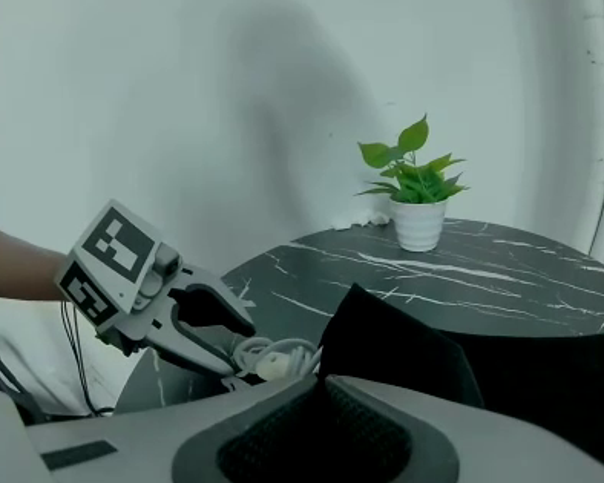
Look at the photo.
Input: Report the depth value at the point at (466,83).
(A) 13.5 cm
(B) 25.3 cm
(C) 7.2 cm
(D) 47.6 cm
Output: D
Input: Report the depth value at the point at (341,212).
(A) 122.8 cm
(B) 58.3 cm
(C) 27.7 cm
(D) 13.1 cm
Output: B
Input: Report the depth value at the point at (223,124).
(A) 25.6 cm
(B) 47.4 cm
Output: B
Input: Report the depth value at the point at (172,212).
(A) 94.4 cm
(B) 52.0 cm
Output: B
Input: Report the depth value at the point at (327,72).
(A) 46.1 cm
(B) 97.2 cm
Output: A
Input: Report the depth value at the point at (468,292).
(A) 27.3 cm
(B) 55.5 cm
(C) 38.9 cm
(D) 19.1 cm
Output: A
